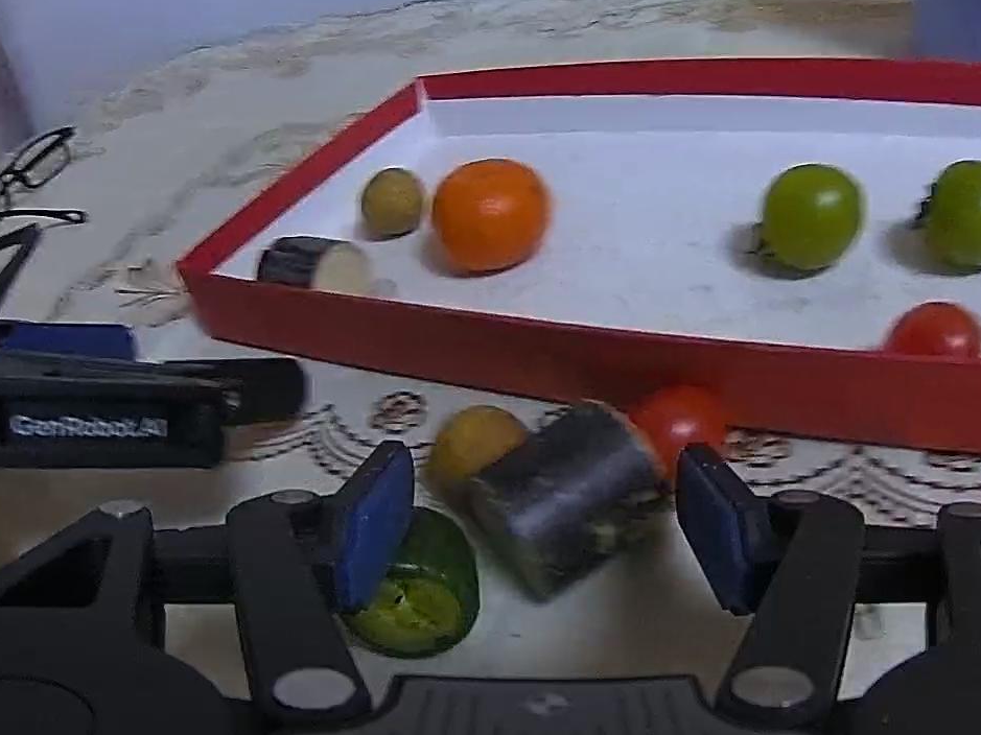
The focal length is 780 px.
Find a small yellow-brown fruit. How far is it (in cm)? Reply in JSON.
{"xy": [389, 200], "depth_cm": 30.8}
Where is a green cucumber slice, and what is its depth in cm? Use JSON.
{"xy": [423, 590], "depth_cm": 14.1}
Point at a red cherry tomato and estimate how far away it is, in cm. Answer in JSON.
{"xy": [932, 330], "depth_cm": 17.8}
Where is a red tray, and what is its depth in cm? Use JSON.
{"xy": [816, 393], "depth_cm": 17.4}
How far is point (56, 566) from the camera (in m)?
0.073
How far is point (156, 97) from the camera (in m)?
0.664
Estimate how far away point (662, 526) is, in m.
0.174
